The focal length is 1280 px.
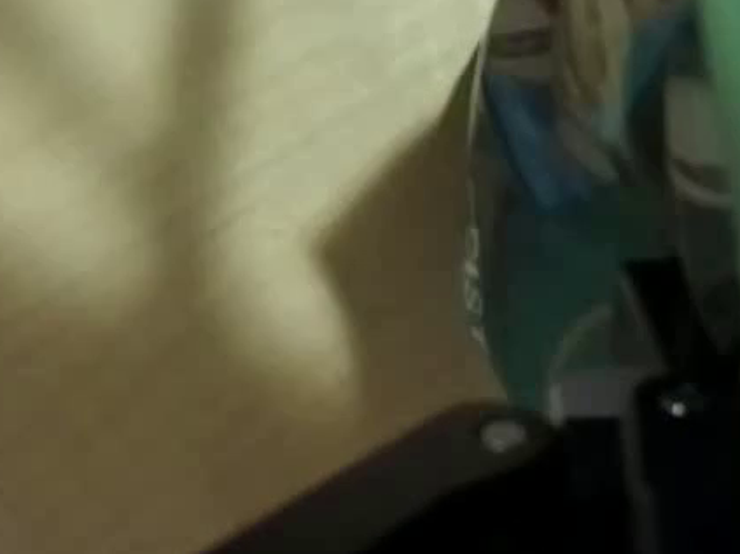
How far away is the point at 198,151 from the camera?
308 millimetres

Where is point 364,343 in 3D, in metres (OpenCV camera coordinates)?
(-0.001, 0.016, 0.309)

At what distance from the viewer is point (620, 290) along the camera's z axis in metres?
0.159

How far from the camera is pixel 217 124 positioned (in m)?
0.306

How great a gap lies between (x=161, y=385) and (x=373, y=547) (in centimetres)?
22.0

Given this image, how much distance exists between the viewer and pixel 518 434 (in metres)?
0.122

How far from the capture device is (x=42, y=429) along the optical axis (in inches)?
12.78

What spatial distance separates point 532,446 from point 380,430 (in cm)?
19.4

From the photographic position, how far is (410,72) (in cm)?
29.8

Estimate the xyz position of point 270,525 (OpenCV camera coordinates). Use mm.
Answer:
(-8, 21, 110)

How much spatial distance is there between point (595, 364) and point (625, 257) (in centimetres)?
1.4

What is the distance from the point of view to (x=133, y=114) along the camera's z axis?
308 millimetres

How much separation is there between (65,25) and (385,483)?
220 millimetres

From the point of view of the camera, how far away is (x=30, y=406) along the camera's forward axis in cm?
32.4

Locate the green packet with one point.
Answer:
[557,126]
